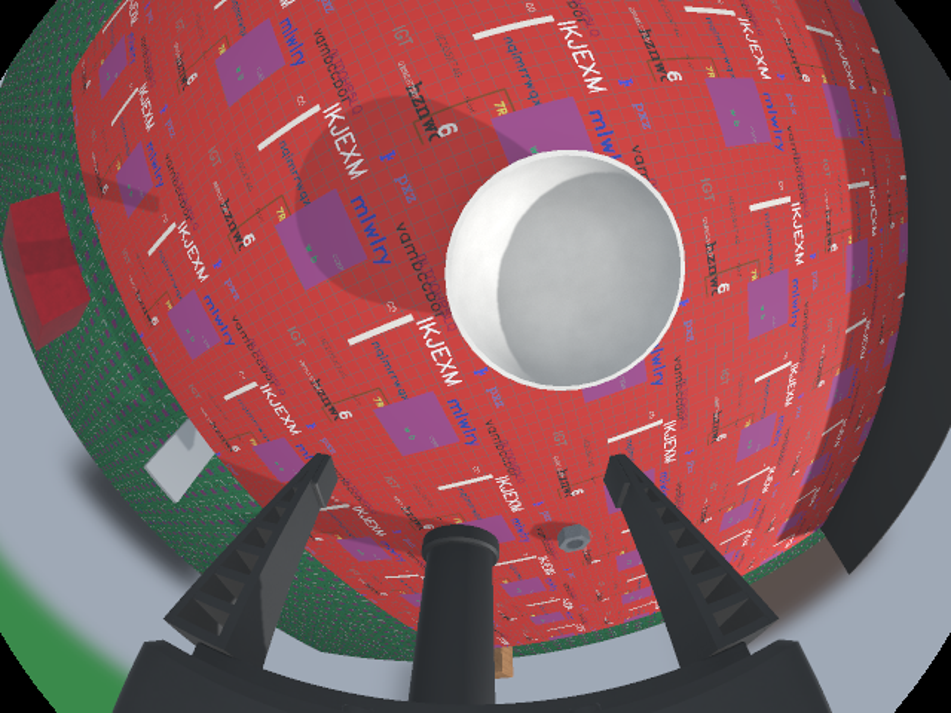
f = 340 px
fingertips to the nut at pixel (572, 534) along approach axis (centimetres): 14.4
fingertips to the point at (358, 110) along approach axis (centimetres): 13.4
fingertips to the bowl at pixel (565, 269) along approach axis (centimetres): 13.4
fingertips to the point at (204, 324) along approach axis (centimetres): 15.0
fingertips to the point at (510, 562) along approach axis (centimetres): 16.4
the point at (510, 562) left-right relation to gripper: right
